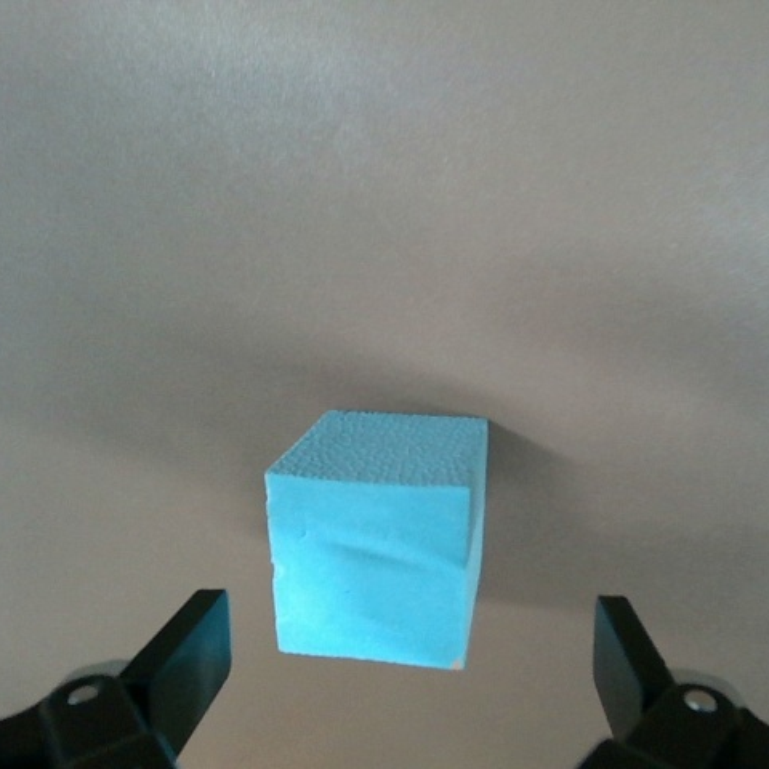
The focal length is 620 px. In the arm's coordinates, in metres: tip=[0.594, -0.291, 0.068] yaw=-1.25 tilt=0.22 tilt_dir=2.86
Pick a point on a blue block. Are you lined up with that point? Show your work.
Blue block: pixel (380, 535)
Where the gripper would land: (422, 593)
Gap right in the image ≈ -0.011 m
Gap up in the image ≈ 0.017 m
Image right, in the arm's axes = (cos(yaw), sin(yaw)) = (cos(-1.25), sin(-1.25)) = (0.315, -0.949)
Image up, in the arm's axes = (-sin(yaw), cos(yaw)) = (0.949, 0.315)
Move = gap right · image right + gap up · image up = -0.011 · (0.315, -0.949) + 0.017 · (0.949, 0.315) = (0.013, 0.016) m
Goal = tip + move = (0.594, -0.291) + (0.013, 0.016) = (0.607, -0.275) m
Distance to move = √(0.013² + 0.016²) = 0.021 m
Lined up (within 0.02 m)? 0.021 ≥ 0.02, so no
